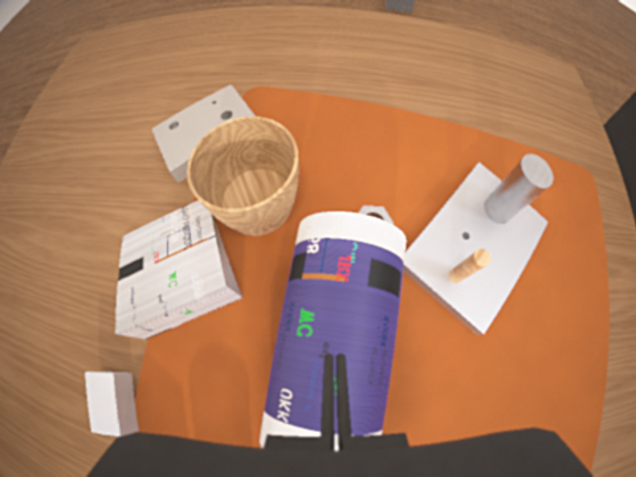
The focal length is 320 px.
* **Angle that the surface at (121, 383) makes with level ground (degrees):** 89 degrees
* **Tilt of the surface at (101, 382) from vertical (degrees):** 90 degrees
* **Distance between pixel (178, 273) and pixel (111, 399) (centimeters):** 10.5 cm
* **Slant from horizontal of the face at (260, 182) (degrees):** 0 degrees
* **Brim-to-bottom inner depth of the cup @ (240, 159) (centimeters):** 5.3 cm
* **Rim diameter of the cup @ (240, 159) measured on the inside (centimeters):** 6.8 cm
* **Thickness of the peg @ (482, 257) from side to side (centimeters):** 1.1 cm
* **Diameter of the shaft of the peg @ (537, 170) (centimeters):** 2.7 cm
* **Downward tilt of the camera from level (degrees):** 69 degrees
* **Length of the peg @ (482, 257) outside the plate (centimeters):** 4.4 cm
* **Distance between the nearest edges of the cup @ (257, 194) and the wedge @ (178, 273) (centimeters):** 0.6 cm
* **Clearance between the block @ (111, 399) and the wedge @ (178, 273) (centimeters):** 3.0 cm
